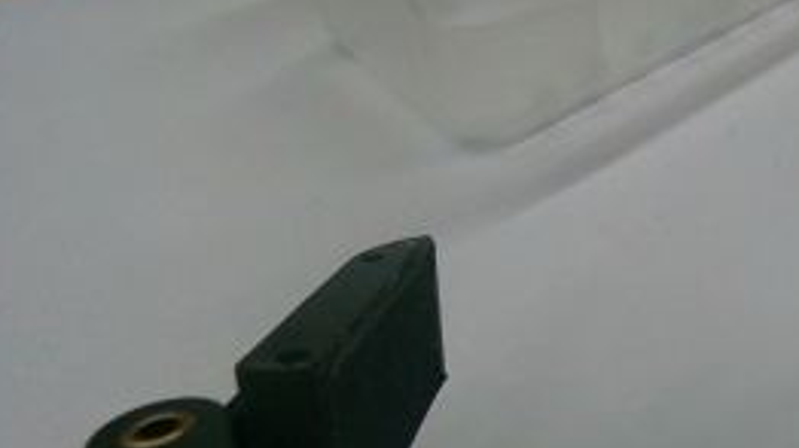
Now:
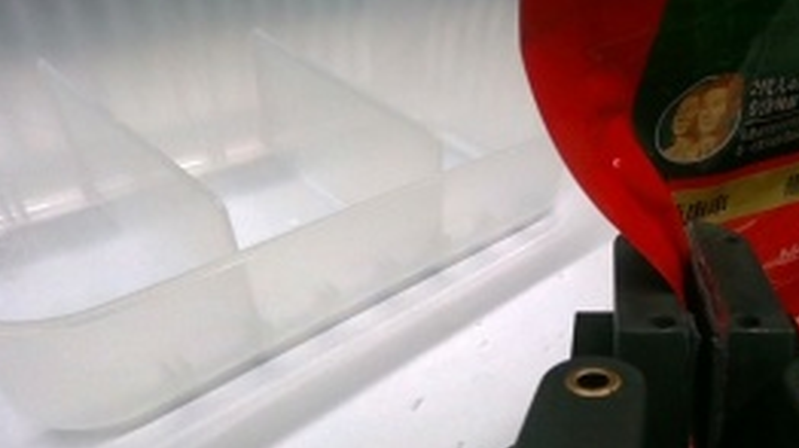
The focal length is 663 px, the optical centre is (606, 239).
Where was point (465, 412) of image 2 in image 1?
[775, 136]
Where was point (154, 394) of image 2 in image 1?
[532, 112]
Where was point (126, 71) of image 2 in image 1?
out of view
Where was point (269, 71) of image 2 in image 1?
out of view
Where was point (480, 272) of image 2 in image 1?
[761, 35]
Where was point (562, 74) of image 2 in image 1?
out of view
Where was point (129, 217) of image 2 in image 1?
out of view
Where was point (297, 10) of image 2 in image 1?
out of view
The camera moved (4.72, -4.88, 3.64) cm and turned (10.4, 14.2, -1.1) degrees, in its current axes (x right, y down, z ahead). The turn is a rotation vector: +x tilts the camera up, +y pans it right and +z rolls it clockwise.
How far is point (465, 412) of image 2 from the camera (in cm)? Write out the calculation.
Match in image 1: (775, 136)
Lens distortion: small
Without the rotation = (775, 136) rotated by (-10.4, -14.2, 1.1) degrees = (607, 261)
Disparity in y = 261 - 412 = -151 px
Pixels from centre = 261 - 239 = 22 px
Depth = (focal length × move down - pixels from centre × move ahead) / disparity = (663 × (-4.88) - 22 × 3.64) / (-151) = (-3235.44 - 80.08) / (-151) = -3315.52 / (-151) = 22.0 cm
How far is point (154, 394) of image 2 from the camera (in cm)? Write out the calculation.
Match in image 1: (532, 112)
Lens distortion: small
Without the rotation = (532, 112) rotated by (-10.4, -14.2, 1.1) degrees = (361, 227)
Disparity in x = 361 - 154 = 207 px
Pixels from centre = 361 - 606 = -245 px
Depth = (focal length × move right - pixels from centre × move ahead) / disparity = (663 × 4.72 - (-245) × 3.64) / 207 = (3129.36 - (-891.8)) / 207 = 4021.16 / 207 = 19.4 cm
